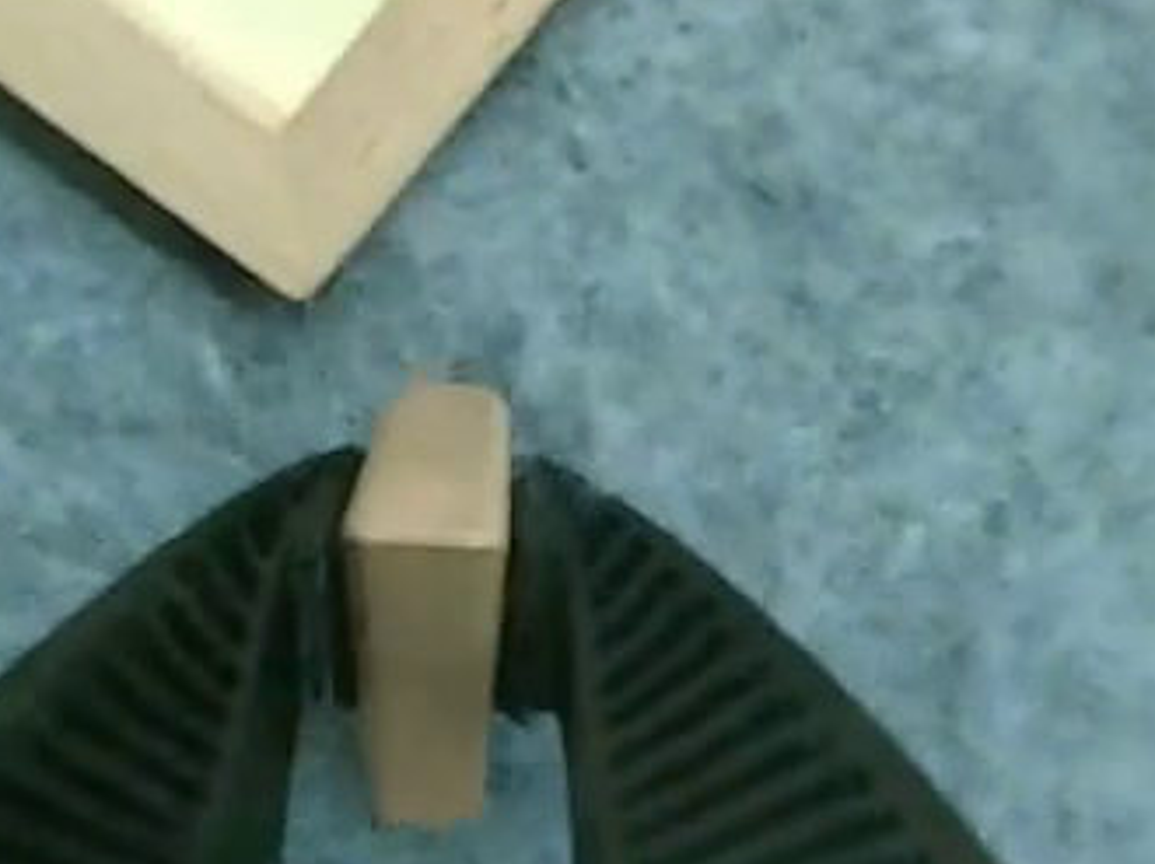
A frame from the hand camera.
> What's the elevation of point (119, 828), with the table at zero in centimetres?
Approximately 4.6 cm
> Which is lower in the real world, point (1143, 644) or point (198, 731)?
Point (1143, 644)
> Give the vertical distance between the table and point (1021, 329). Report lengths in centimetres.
Approximately 0.0 cm
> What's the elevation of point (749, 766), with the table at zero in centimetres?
Approximately 4.1 cm
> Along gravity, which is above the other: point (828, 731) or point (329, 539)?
Point (828, 731)
